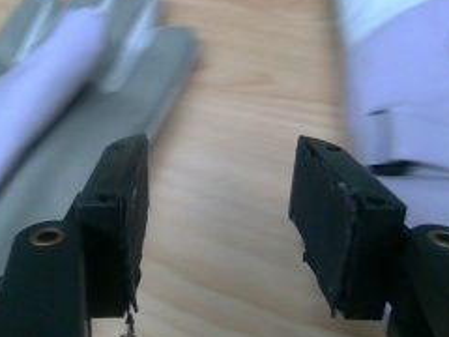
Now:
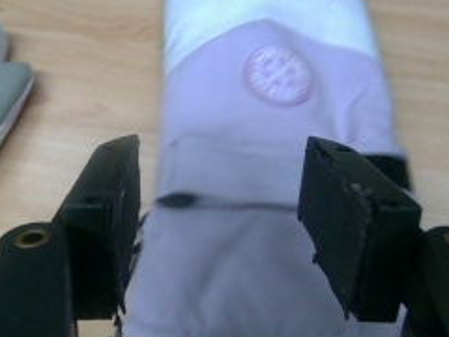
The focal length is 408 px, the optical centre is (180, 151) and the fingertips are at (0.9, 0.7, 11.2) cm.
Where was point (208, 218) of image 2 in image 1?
[431, 188]
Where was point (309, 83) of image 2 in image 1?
out of view
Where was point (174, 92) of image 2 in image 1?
[368, 62]
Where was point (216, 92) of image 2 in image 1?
[421, 62]
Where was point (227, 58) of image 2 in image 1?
[429, 28]
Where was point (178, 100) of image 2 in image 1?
[374, 69]
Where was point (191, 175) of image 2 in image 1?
[411, 144]
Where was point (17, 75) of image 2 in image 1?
[186, 39]
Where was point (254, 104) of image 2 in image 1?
out of view
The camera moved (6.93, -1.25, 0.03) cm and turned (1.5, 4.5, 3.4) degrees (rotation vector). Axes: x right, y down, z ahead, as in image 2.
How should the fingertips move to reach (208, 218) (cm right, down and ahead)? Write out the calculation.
In image 1: (431, 188)
Lens distortion: small
Without the rotation = (431, 188) rotated by (-1.5, -4.5, -3.4) degrees = (391, 184)
Shift in x = 391 - 208 = 183 px
Pixels from centre = 391 - 180 = 211 px
Depth = (focal length * move right - pixels from centre * move ahead) / shift = (408 * 6.93 - 211 * 0.03) / 183 = (2827.44 - 6.33) / 183 = 2821.11 / 183 = 15.4 cm
Right of the camera = (x - centre x) * depth / focal length = (208 - 180) * 15.4 / 408 = 1.1 cm
Down from the camera = (y - centre y) * depth / focal length = (218 - 151) * 15.4 / 408 = 2.5 cm
Offset = (right, down, depth) - fingertips = (1.1, 2.5, 15.4) - (0.9, 0.7, 11.2) = (0.2, 1.8, 4.2) cm
Would closing now pinch that exact spot? no
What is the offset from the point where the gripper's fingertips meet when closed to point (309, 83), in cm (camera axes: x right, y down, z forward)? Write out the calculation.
In image 1: out of view, so can't triangulate
Depth by eye ≈ 17.5 cm
Right of the camera = (x - centre x) * depth / focal length = (309 - 180) * 17.5 / 408 = 5.5 cm
Down from the camera = (y - centre y) * depth / focal length = (83 - 151) * 17.5 / 408 = -2.9 cm
Offset = (right, down, depth) - fingertips = (5.5, -2.9, 17.5) - (0.9, 0.7, 11.2) = (4.6, -3.6, 6.3) cm
Would closing now pinch that exact spot? no
